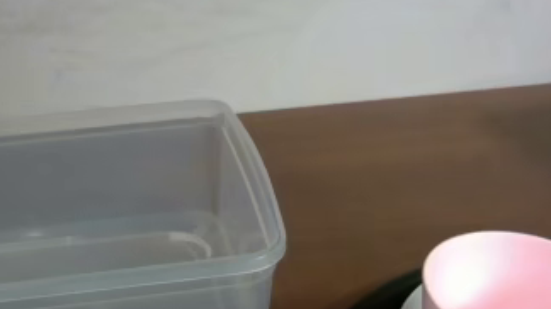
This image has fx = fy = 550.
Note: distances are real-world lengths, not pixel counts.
A straight line from the spot at (x=216, y=123) to the spot at (x=342, y=218) would be fourteen centimetres long.
distance from the spot at (x=118, y=277) to the spot at (x=477, y=304) is roughly seventeen centimetres
Of the spot at (x=216, y=123) and the spot at (x=334, y=38), the one sitting further away is the spot at (x=334, y=38).
The z-distance from the camera to the spot at (x=477, y=304) is twenty-eight centimetres.
Looking through the camera, the spot at (x=240, y=51) is about sixty-one centimetres away.
The camera is separated from the spot at (x=342, y=218) by forty-five centimetres.
